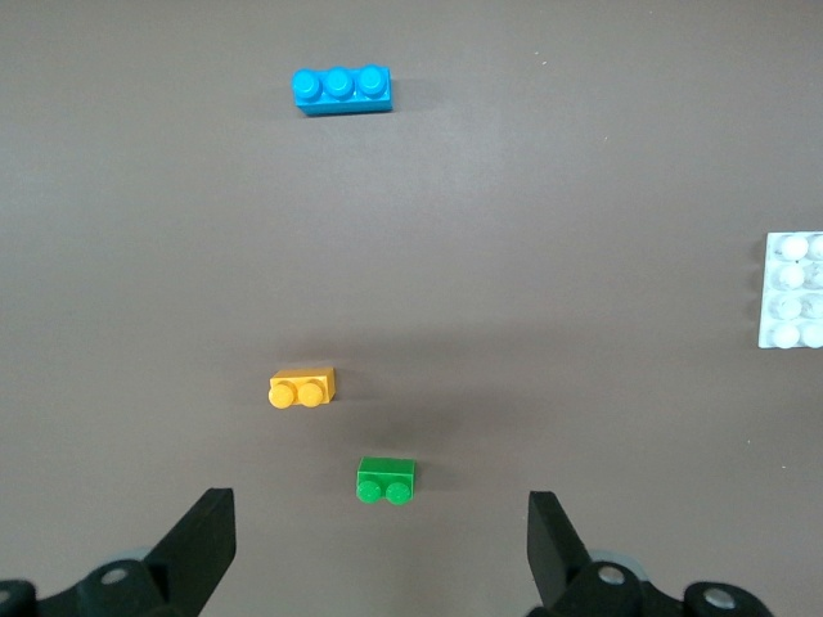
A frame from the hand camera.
Q1. Scanning the gripper left-to-right across the camera view, does it line up with the yellow block at (296, 386) before or after crossing where it is now?
A1. Before

Q2. Could a small rightward step, from the camera's view, help line the gripper up with the yellow block at (296, 386)?
A2. No

